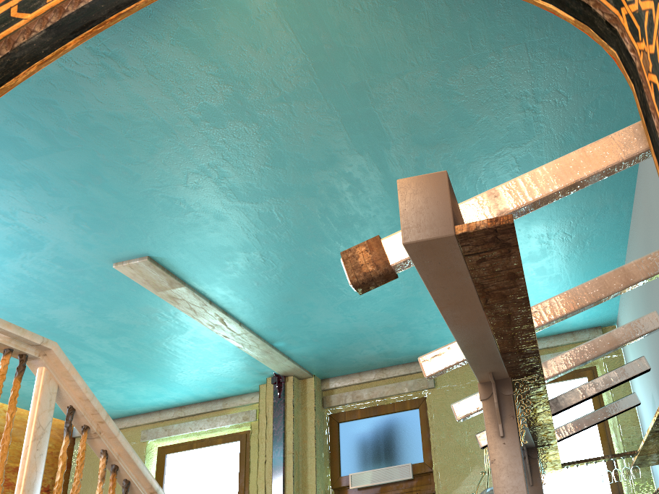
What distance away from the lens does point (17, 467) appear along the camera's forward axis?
9.60 m

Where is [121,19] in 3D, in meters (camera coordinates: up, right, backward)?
(1.15, -1.04, -3.61)

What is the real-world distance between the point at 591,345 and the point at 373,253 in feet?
8.57

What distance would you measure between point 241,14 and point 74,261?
3.30 metres

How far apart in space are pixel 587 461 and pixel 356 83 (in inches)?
180

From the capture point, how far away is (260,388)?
951 centimetres

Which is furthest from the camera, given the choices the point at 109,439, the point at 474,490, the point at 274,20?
the point at 474,490

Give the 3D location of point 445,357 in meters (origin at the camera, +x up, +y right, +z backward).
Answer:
(-0.64, 0.68, -3.52)

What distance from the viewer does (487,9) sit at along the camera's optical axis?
3750 millimetres

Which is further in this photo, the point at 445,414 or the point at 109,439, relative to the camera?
the point at 445,414

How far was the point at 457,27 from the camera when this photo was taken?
12.7 ft

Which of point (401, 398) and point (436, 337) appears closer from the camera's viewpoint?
point (436, 337)

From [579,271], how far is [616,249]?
56cm

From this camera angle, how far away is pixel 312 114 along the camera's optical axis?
4562 mm

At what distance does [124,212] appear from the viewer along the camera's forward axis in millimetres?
5585

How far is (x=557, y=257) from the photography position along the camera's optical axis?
6.42 m

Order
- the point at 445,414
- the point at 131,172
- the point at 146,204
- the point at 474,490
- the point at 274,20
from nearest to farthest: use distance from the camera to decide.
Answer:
1. the point at 274,20
2. the point at 131,172
3. the point at 146,204
4. the point at 474,490
5. the point at 445,414

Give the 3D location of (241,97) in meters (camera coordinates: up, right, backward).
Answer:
(0.98, -0.57, -4.43)

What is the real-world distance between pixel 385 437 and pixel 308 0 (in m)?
6.71

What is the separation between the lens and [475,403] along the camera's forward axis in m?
4.40

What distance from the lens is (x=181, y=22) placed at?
394 centimetres

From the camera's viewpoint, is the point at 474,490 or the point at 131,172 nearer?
the point at 131,172

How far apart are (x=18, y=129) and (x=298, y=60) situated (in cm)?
195
